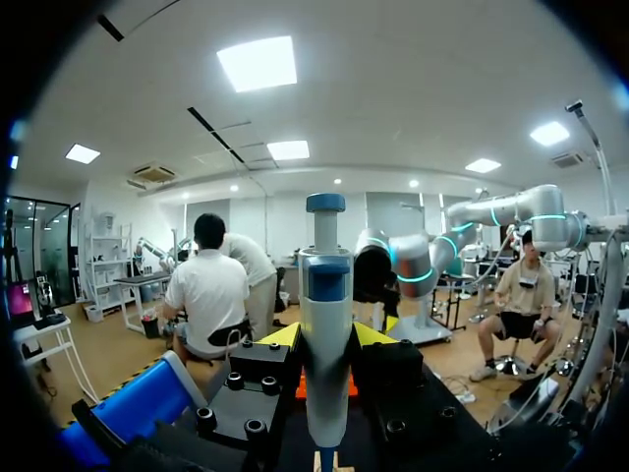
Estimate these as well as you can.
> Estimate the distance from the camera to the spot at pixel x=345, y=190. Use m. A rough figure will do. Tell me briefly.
It's 5.3 meters away.
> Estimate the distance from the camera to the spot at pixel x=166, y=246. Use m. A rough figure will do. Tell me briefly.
It's 4.6 meters away.
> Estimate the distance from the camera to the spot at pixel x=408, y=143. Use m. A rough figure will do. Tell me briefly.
It's 2.7 meters away.
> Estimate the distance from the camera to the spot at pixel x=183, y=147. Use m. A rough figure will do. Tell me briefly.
It's 2.3 meters away.
